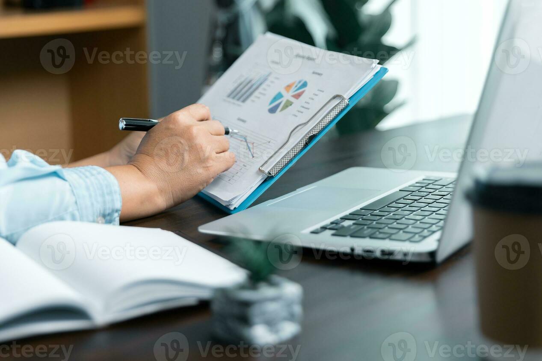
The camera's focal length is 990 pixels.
Give me the depth of the silver laptop lid at pixel (529, 87).
Answer:
Close to 0.722 meters.
